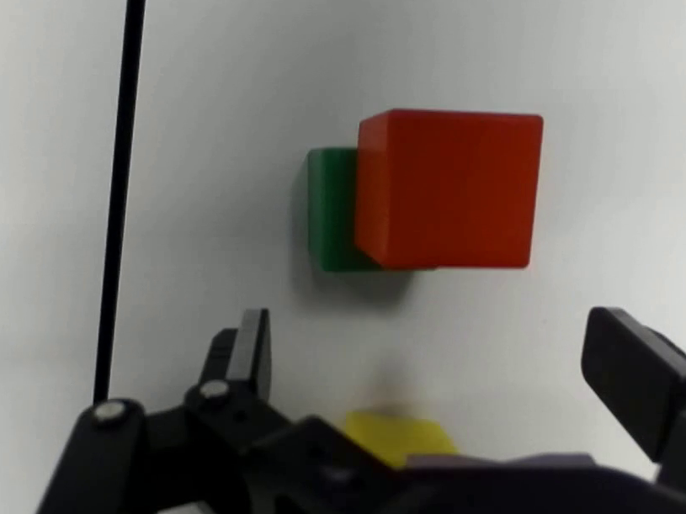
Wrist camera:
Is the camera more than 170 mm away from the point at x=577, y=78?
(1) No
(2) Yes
2
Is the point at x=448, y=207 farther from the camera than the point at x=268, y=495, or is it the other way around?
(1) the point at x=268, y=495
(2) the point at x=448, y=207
2
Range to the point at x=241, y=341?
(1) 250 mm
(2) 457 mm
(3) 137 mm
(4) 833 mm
3
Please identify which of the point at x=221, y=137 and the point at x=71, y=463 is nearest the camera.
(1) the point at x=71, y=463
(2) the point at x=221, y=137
1
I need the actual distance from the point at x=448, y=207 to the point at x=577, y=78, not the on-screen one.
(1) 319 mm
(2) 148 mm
2
